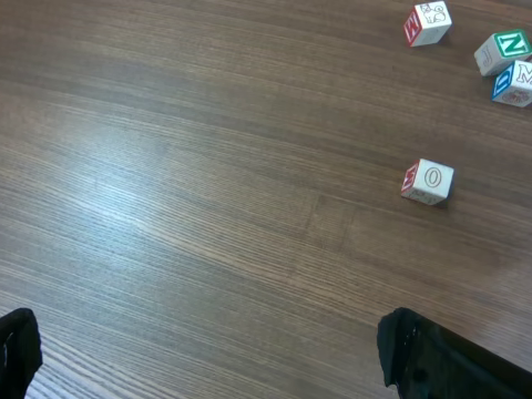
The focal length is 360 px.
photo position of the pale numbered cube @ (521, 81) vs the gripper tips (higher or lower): higher
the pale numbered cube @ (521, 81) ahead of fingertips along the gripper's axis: 29.9 cm
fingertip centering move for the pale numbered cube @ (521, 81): right by 30.3 cm, then up by 2.3 cm
